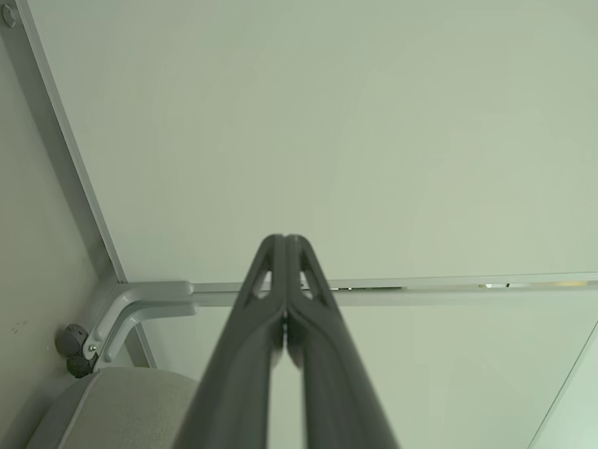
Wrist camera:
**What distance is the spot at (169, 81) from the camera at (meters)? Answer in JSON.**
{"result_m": 0.668}

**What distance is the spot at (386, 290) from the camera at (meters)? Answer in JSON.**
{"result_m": 0.942}

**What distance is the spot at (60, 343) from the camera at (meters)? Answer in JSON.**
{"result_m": 0.764}

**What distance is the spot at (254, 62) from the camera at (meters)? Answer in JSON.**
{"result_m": 0.654}

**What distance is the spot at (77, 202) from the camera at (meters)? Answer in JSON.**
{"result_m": 0.854}

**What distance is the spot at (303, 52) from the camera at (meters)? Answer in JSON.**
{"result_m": 0.648}

